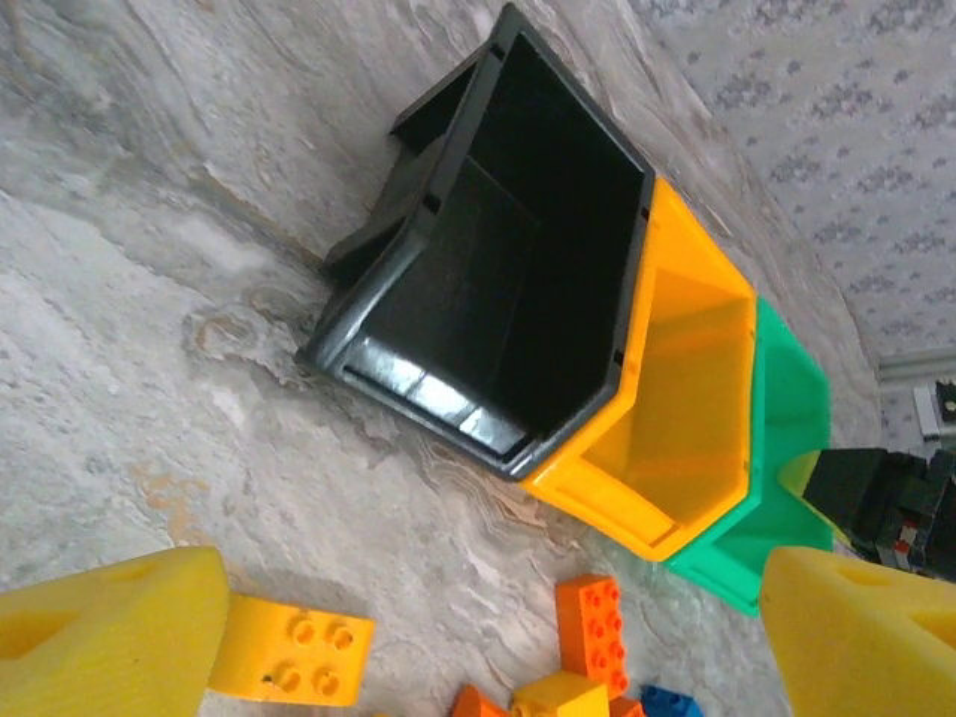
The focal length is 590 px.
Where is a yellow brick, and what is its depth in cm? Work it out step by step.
Pixel: (565, 693)
Edge pixels: (514, 693), (607, 693)
Apparent span = 607 - 514 = 93 px
Physical span ≈ 4.7 cm
Distance = focal length · physical span / apparent span = 590 · 4.7 / 93 = 29.8 cm
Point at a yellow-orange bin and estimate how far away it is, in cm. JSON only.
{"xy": [652, 471], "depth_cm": 36.7}
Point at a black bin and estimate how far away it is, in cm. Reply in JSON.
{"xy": [475, 314], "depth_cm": 32.1}
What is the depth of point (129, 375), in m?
0.208
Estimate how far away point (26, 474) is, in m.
0.184
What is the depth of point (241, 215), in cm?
24.4
